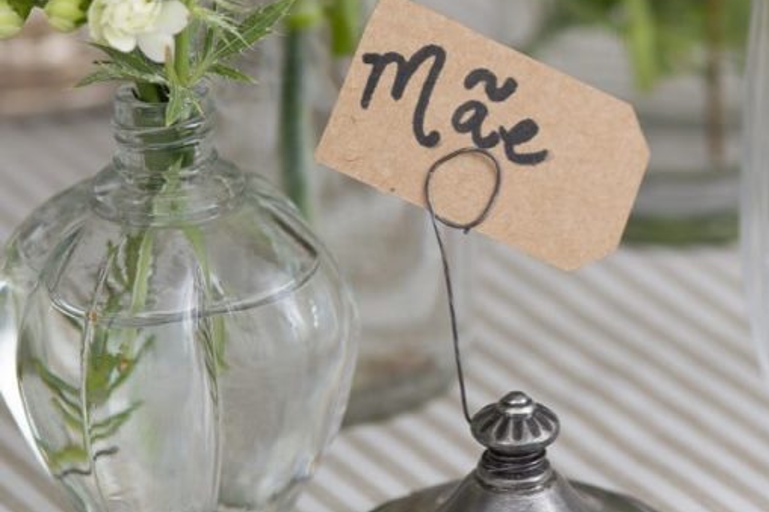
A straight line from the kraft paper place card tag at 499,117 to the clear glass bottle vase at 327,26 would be 75mm long.
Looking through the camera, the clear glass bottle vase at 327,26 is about 730mm away.
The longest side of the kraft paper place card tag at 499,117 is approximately 63mm.
